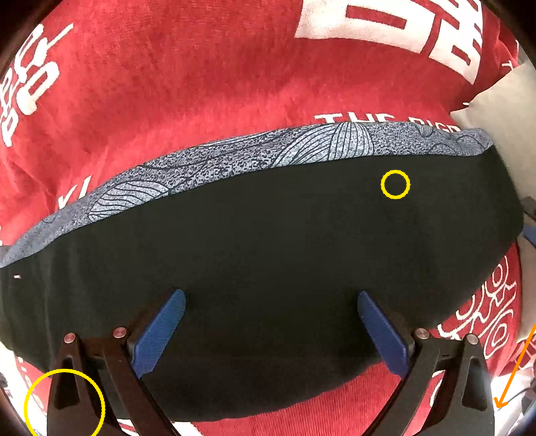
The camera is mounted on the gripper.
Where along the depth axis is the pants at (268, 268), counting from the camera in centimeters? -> approx. 12.4 cm
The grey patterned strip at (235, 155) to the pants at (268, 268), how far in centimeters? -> approx. 8.4 cm
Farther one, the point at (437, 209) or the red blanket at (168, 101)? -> the red blanket at (168, 101)
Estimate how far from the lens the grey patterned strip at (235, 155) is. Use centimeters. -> approx. 14.3 cm
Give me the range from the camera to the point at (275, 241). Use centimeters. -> approx. 12.9 cm
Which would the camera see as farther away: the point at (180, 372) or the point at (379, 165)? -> the point at (379, 165)
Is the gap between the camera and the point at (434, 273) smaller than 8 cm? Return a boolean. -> false
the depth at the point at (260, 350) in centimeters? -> approx. 11.1 cm
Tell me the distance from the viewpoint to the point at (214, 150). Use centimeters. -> approx. 14.7 cm
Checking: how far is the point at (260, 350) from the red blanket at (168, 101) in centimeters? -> approx. 24.2 cm
